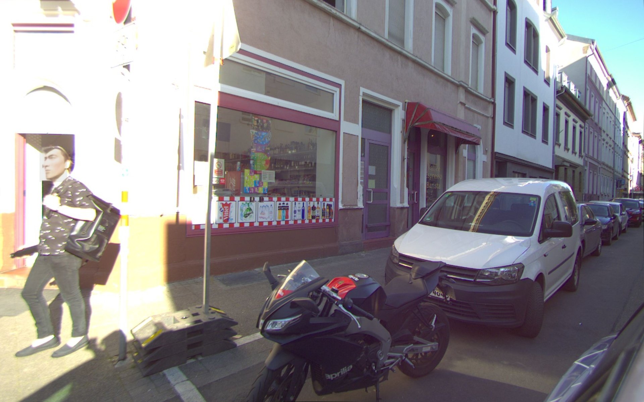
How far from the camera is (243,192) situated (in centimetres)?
582

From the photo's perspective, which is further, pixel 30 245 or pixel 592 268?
pixel 592 268

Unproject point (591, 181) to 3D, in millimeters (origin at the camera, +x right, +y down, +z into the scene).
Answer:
(24151, -1358, 29341)

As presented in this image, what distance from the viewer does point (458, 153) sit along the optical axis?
11453 mm

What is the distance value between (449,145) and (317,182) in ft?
19.4

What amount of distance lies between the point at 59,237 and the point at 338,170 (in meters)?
5.33

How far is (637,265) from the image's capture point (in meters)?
7.54

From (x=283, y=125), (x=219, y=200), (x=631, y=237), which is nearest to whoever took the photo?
(x=219, y=200)

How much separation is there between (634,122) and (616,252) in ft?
231

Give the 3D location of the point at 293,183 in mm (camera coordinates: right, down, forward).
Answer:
(-633, -359, 8773)

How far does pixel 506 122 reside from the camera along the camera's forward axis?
1462cm

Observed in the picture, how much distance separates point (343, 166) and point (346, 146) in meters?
0.45

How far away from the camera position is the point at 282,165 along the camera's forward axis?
9.02 meters

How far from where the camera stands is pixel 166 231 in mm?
4856

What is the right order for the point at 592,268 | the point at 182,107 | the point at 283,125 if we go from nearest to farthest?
the point at 182,107 < the point at 592,268 < the point at 283,125

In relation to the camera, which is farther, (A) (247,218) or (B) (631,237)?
(B) (631,237)

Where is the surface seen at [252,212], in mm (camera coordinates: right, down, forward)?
(-1163, 265, 5944)

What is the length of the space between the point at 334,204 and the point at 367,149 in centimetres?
187

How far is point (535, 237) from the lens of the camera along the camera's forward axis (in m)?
3.90

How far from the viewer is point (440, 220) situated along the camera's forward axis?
187 inches

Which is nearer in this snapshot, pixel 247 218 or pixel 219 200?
pixel 219 200

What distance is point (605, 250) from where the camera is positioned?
9.77 meters

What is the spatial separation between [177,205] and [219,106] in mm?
2463
